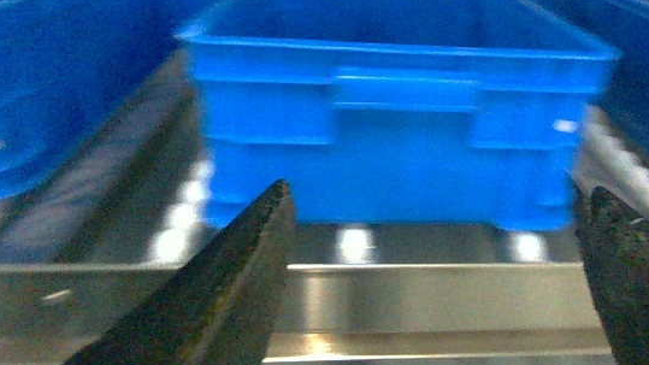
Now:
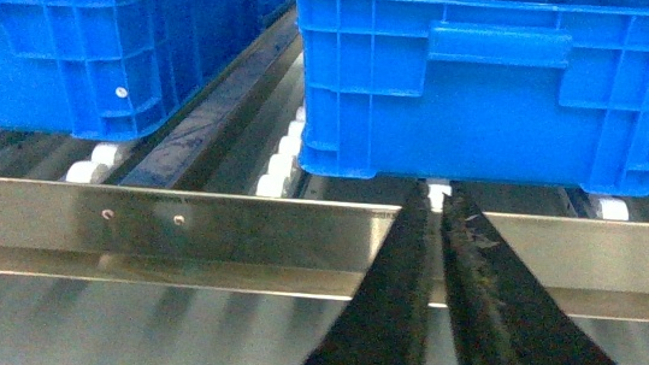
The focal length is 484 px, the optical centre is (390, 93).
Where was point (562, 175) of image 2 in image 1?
[476, 213]
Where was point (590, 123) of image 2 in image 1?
[501, 163]
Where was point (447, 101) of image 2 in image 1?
[358, 147]
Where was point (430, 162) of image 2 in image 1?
[343, 207]
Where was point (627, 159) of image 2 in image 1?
[537, 195]
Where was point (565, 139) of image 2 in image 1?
[478, 178]
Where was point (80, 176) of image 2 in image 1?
out of view
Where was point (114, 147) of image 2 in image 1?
out of view
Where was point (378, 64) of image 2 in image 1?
[283, 112]
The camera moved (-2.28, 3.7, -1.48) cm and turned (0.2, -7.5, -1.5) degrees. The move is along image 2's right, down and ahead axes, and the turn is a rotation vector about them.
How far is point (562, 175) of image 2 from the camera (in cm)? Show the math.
In image 1: (476, 213)
Lens distortion: small
Without the rotation = (476, 213) rotated by (-0.2, 7.5, 1.5) degrees = (540, 222)
Shift in y = 222 - 175 = 47 px
Pixels from centre = 222 - 93 = 129 px
Depth = (focal length * move down - pixels from centre * move ahead) / shift = (484 * 3.7 - 129 * (-1.48)) / 47 = (1790.8 - (-190.92)) / 47 = 1981.72 / 47 = 42.2 cm
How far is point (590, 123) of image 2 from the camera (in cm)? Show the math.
In image 1: (501, 163)
Lens distortion: small
Without the rotation = (501, 163) rotated by (-0.2, 7.5, 1.5) degrees = (568, 171)
Shift in y = 171 - 123 = 48 px
Pixels from centre = 171 - 93 = 78 px
Depth = (focal length * move down - pixels from centre * move ahead) / shift = (484 * 3.7 - 78 * (-1.48)) / 48 = (1790.8 - (-115.44)) / 48 = 1906.24 / 48 = 39.7 cm
